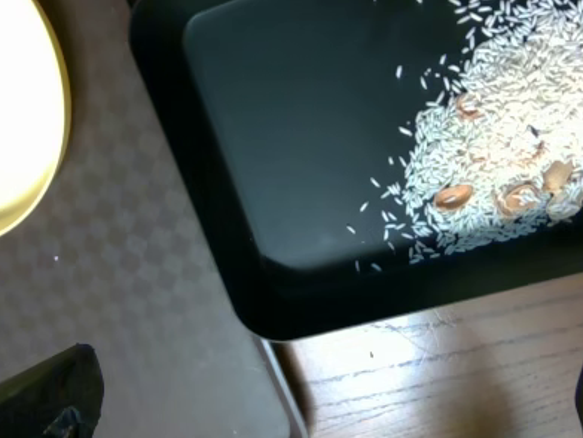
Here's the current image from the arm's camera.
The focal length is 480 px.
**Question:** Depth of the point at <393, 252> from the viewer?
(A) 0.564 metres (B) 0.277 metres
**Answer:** B

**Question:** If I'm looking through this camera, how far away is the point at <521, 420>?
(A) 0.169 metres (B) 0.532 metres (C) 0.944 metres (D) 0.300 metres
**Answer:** D

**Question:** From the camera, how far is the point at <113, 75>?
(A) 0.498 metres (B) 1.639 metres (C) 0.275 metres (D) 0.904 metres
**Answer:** C

